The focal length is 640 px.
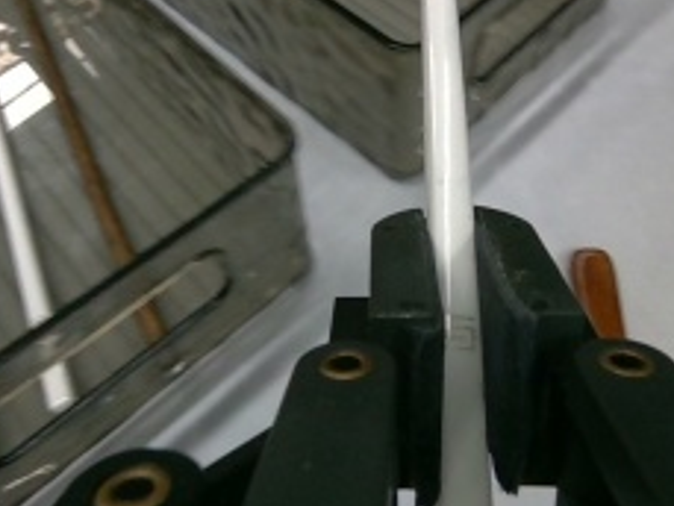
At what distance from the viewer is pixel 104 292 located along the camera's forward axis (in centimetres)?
16.0

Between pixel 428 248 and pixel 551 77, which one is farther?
pixel 551 77

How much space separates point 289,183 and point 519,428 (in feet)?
0.395

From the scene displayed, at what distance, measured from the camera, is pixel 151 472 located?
62 mm

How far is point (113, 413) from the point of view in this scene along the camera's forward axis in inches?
8.24

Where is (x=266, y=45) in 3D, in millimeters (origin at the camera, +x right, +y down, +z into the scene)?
(-28, -84, 258)

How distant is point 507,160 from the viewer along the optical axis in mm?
257

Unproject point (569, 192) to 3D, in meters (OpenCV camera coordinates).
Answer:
(0.093, -0.024, 0.248)

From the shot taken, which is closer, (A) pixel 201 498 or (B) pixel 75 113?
(A) pixel 201 498

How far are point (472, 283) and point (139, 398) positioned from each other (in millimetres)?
148

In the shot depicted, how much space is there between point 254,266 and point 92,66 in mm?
149

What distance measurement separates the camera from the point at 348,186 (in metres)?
0.257

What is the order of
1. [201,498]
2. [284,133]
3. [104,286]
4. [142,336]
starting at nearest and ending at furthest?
[201,498]
[104,286]
[284,133]
[142,336]

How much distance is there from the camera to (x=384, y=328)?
80 mm

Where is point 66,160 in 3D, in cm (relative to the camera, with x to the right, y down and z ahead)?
(-11.0, -3.8, 27.0)

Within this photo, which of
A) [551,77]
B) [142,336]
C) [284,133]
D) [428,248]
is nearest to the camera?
[428,248]

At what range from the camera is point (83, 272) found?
247 mm

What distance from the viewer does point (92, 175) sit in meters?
0.260

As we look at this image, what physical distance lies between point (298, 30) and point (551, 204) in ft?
0.385

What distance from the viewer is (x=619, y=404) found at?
0.062 meters

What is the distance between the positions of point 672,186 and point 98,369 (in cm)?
22.7

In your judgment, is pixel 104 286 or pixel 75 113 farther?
pixel 75 113

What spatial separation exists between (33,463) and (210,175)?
11.9 cm
